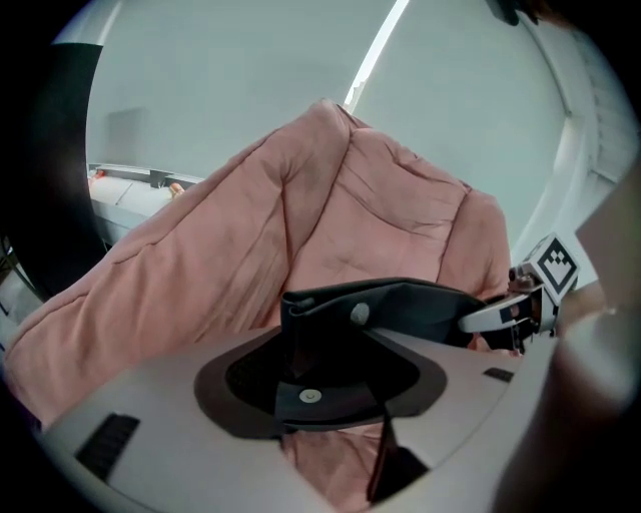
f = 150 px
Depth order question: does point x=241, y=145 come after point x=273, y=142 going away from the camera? Yes.
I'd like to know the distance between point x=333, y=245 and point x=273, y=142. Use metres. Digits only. 0.239
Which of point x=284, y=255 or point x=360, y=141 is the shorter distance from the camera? point x=284, y=255
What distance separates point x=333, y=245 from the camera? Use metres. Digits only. 0.342
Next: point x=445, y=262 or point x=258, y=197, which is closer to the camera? point x=258, y=197
